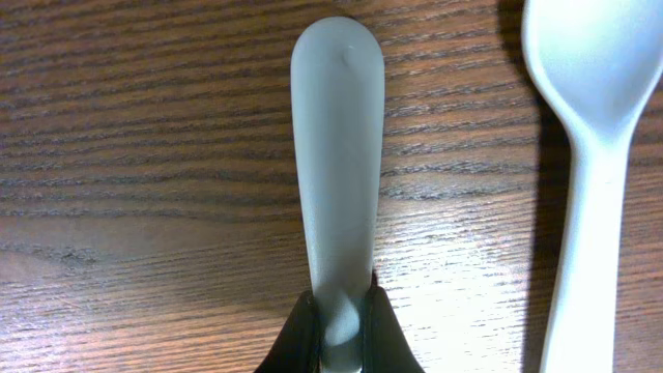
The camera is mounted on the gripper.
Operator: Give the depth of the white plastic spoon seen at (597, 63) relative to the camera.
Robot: 7.4 cm
